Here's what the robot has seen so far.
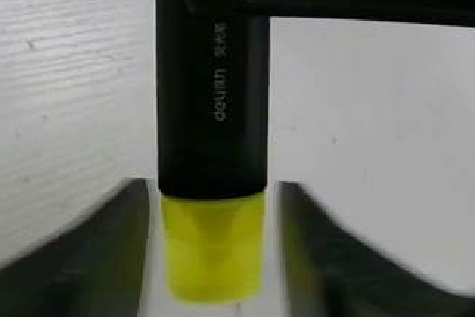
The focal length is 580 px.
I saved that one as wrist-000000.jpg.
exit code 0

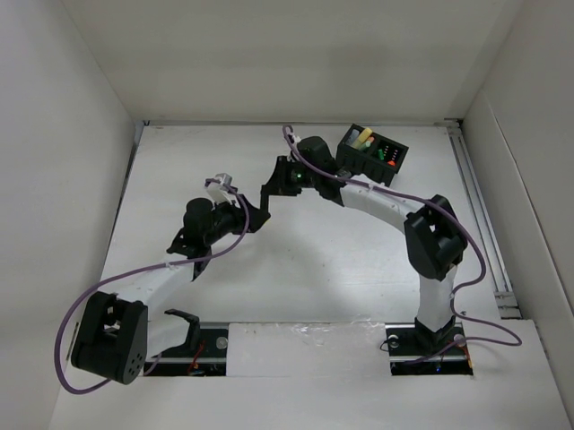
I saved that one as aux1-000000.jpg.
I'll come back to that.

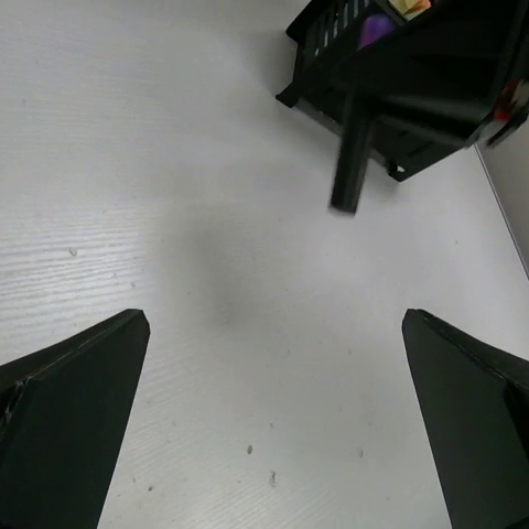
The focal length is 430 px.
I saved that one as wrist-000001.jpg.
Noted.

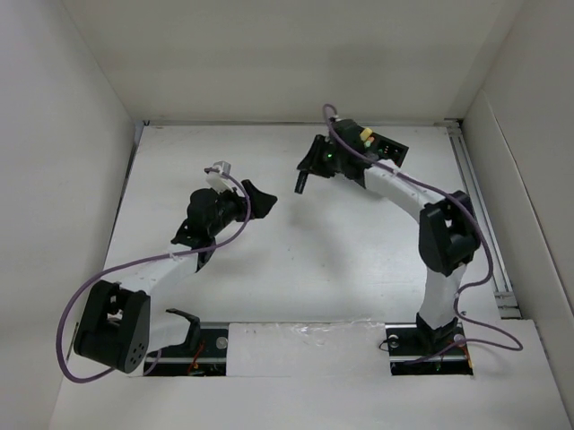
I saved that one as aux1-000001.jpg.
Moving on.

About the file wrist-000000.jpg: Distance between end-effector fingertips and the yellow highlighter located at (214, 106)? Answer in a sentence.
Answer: From the end effector fingertips to the yellow highlighter located at (214, 106) it is 0.026m.
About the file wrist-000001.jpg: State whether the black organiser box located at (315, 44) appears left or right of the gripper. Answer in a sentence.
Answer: Relative to my fingers, the black organiser box located at (315, 44) is on my right.
